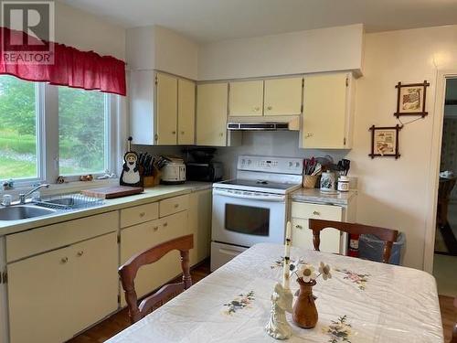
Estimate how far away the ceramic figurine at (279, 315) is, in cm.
99.8
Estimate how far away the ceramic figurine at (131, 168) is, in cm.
295.7
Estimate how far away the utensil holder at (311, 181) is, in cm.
323.8
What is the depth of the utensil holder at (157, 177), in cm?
327.9
